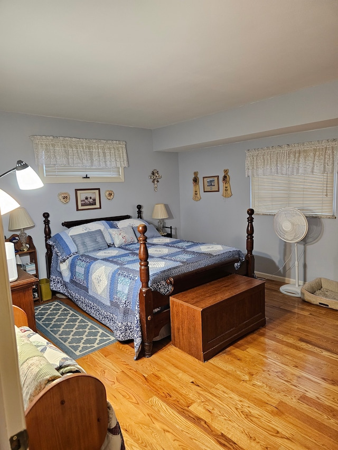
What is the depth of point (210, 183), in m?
5.344
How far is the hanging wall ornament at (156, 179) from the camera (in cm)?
548.4
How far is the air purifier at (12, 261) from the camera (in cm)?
233.0
